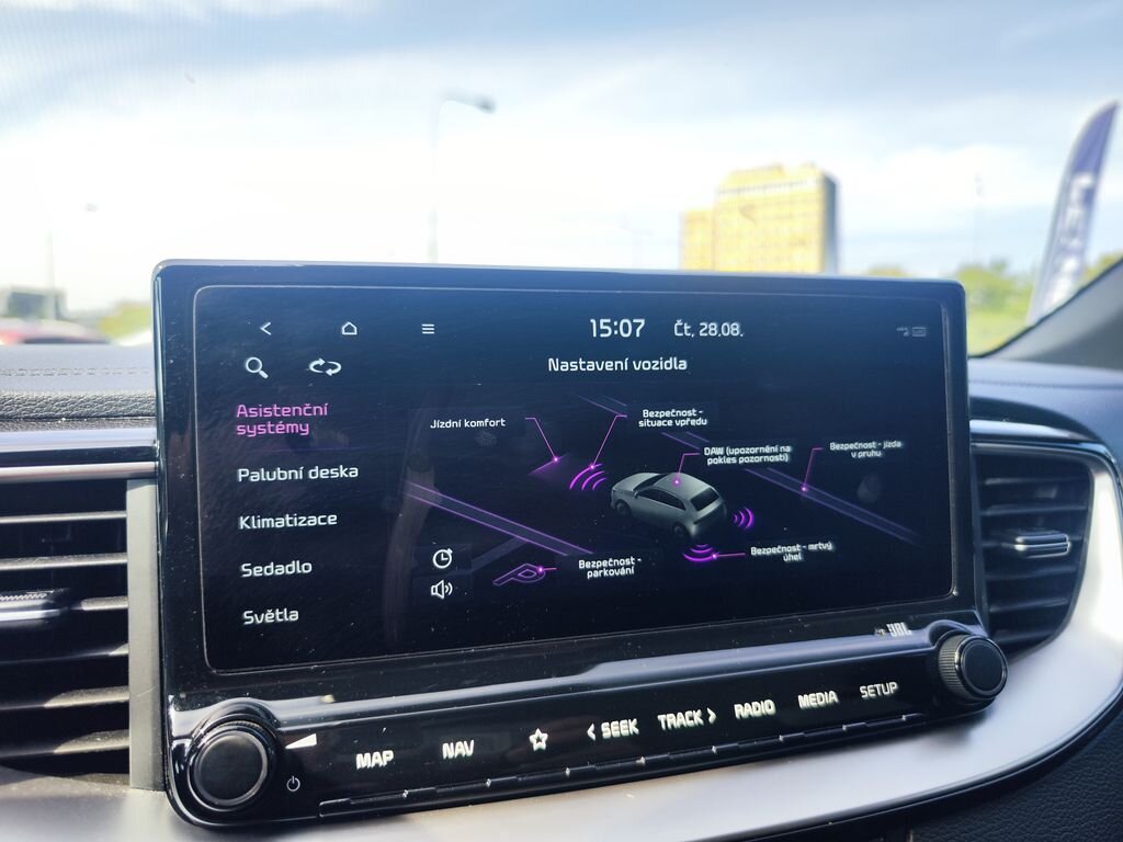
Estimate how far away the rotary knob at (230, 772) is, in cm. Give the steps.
Edge pixels: (231, 720), (231, 811)
Actual span ≈ 2.3 cm
Apparent span = 811 - 720 = 91 px
Focal length ≈ 750 px
Depth = focal length × actual span / apparent span = 750 × 2.3 / 91 = 19.0 cm
